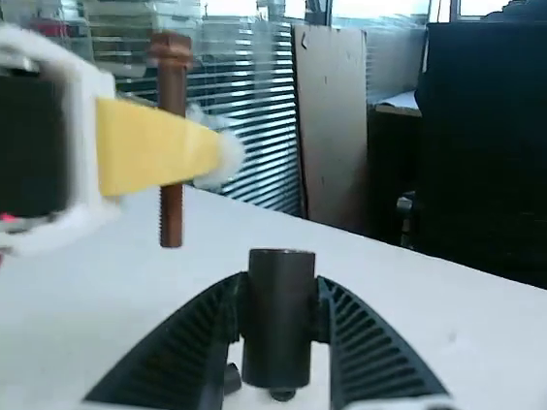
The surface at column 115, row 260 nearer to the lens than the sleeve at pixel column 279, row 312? No.
